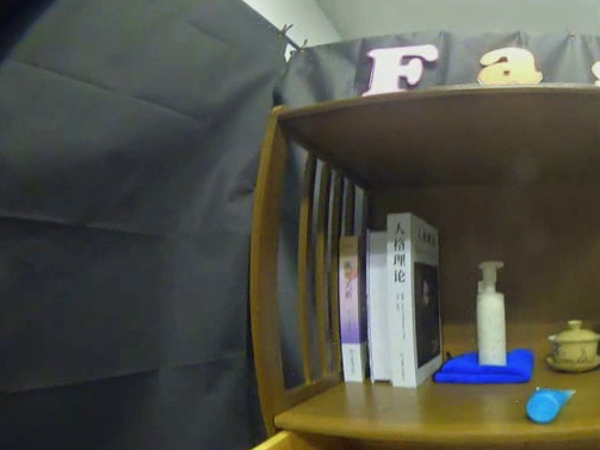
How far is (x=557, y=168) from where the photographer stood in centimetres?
51.3

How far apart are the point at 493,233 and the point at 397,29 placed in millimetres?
2212

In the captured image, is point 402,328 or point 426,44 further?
point 426,44

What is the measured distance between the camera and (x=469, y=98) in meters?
0.378

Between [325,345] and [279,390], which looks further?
[325,345]

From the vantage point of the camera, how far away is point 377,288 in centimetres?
52.9

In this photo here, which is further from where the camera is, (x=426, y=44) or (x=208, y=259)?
(x=426, y=44)

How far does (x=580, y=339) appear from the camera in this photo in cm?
41.2

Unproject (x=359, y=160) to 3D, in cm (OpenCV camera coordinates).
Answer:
(8.5, -11.1, 59.0)

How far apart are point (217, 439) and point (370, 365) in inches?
24.77

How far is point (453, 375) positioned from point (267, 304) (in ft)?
0.911

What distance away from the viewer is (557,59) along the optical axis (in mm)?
1136

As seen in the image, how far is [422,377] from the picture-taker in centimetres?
48.5

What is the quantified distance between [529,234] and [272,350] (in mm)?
485

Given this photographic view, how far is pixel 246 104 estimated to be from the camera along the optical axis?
135.9cm

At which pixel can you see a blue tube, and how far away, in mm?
(548, 404), 258 mm

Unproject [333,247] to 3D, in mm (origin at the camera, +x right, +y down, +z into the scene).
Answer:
(49, 38, 572)

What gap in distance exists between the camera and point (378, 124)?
0.468 metres
